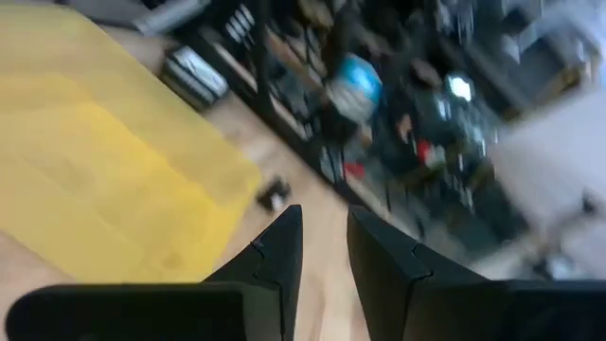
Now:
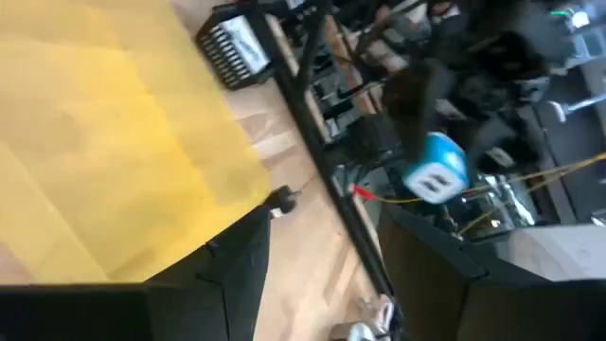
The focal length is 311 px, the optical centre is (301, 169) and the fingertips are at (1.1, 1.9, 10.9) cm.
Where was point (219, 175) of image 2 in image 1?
[214, 180]
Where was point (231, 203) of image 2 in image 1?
[232, 201]
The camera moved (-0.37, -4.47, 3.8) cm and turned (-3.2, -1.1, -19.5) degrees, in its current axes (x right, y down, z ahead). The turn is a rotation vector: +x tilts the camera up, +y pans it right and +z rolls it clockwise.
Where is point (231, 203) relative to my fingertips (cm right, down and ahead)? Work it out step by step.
Match in image 1: (232, 201)
Lens distortion: small
Without the rotation = (232, 201) rotated by (3.2, 1.1, 19.5) degrees = (235, 160)
Disparity in y = 160 - 203 = -43 px
Pixels from centre = 160 - 169 = -9 px
Depth = (focal length × move down - pixels from centre × move ahead) / disparity = (311 × (-4.47) - (-9) × 3.8) / (-43) = (-1390.17 - (-34.2)) / (-43) = -1355.97 / (-43) = 31.5 cm
Right of the camera = (x - centre x) × depth / focal length = (231 - 301) × 31.5 / 311 = -7.1 cm
Down from the camera = (y - centre y) × depth / focal length = (203 - 169) × 31.5 / 311 = 3.4 cm
From the fingertips = (right, down, depth) - fingertips = (-7.1, 3.4, 31.5) - (1.1, 1.9, 10.9) = (-8.2, 1.5, 20.6) cm
If I closed now, would that point be between the fingertips? no
